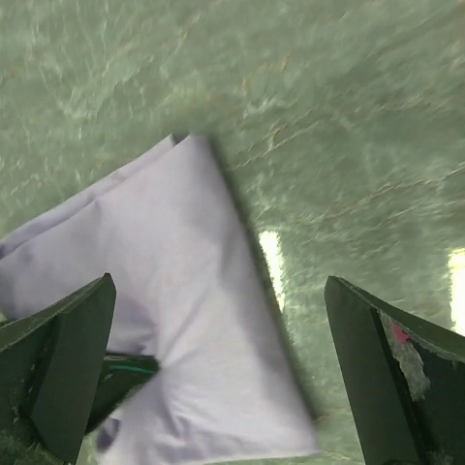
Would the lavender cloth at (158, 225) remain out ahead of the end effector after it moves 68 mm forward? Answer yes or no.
Yes.
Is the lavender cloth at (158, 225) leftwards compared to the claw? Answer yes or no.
Yes.
